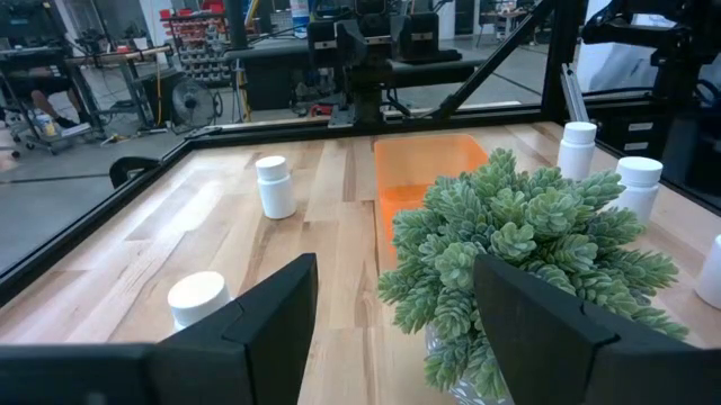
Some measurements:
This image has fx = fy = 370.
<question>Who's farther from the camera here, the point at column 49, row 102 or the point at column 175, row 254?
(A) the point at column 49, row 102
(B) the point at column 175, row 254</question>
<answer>A</answer>
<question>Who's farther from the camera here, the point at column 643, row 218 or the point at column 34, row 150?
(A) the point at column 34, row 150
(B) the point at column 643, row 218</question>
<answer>A</answer>
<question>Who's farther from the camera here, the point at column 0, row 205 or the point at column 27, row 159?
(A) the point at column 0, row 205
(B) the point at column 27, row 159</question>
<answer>B</answer>
